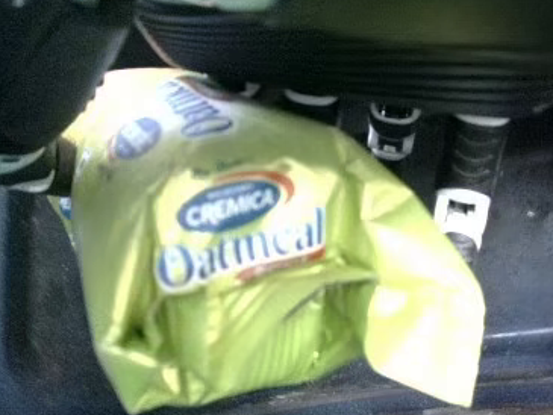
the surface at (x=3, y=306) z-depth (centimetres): 23.6
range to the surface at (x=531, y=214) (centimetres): 36.3
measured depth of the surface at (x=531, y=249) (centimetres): 36.0
